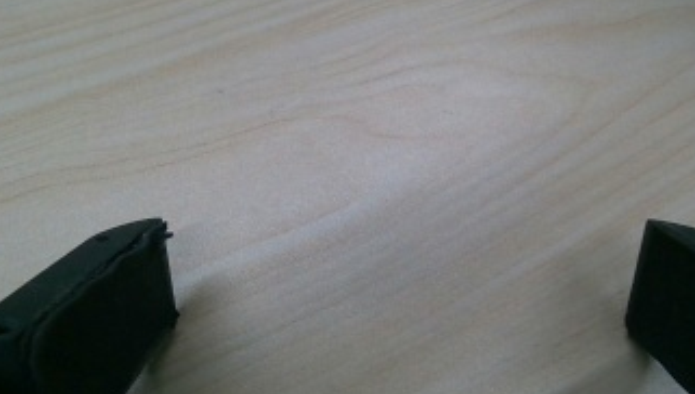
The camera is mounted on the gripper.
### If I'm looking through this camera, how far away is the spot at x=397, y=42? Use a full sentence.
Along the camera's viewing axis, the spot at x=397, y=42 is 132 mm out.

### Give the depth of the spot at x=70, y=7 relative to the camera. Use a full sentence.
Seen from the camera, the spot at x=70, y=7 lies at a depth of 143 mm.

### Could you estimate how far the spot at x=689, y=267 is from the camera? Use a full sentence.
The estimated depth of the spot at x=689, y=267 from the camera is 66 mm.

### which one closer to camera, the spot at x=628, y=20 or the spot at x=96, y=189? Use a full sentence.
Looking at the spot at x=628, y=20 and the spot at x=96, y=189, the camera sits closer to the spot at x=96, y=189.

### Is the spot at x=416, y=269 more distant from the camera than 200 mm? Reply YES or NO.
NO

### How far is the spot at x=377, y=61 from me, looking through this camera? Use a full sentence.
The camera sees the spot at x=377, y=61 at a depth of 129 mm.

